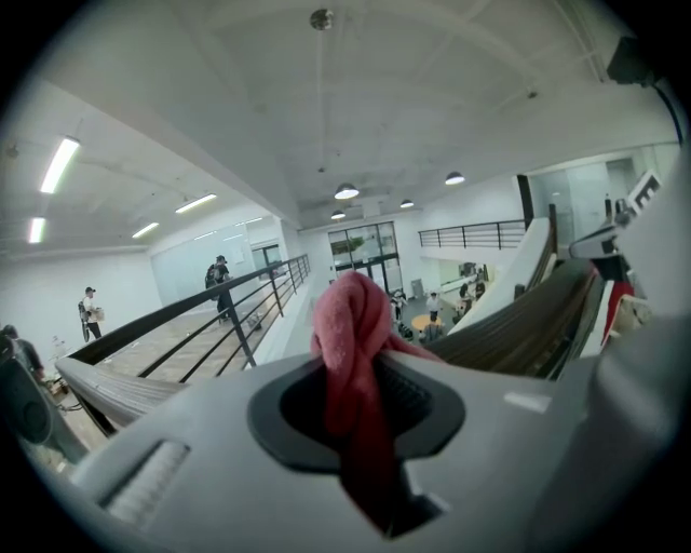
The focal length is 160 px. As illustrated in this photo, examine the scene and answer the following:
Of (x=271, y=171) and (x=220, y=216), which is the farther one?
(x=220, y=216)

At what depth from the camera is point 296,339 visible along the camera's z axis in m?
2.14

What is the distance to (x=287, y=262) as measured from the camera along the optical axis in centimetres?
353.5

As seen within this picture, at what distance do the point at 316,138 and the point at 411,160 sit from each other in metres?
3.17

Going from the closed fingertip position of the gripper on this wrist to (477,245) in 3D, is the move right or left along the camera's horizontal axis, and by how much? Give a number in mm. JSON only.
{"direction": "right", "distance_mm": 4440}

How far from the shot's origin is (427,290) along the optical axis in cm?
846.7

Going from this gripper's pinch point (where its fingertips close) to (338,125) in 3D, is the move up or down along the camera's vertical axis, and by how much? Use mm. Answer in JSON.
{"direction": "up", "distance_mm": 3044}

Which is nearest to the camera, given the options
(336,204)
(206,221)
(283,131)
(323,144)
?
(283,131)

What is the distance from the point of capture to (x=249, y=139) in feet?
5.61

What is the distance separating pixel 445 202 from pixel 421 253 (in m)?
3.00

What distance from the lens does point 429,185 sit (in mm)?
5756

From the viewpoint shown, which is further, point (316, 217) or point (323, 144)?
point (316, 217)

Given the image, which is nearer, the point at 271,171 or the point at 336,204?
the point at 271,171

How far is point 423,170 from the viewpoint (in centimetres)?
503.4

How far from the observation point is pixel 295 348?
198.5cm

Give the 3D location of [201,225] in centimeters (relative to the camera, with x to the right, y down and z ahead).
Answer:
(-452.5, -136.5, 394.8)

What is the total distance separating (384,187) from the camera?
641.0cm

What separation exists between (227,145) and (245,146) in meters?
0.54

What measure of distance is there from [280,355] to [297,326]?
2.835 ft

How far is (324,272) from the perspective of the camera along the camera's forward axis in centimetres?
752.0

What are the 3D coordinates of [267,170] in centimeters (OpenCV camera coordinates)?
(-145.5, -181.5, 252.3)

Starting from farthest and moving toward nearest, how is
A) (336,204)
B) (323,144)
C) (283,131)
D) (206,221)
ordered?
(336,204) > (206,221) > (323,144) > (283,131)

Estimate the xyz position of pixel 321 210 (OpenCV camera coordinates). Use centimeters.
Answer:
(-114.6, -266.4, 701.6)

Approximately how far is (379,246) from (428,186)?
11.907ft

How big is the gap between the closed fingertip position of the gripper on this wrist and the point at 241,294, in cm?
510.9

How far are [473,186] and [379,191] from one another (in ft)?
12.45

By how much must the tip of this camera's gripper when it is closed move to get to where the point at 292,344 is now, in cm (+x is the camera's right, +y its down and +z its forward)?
(-69.9, 90.0, 177.3)
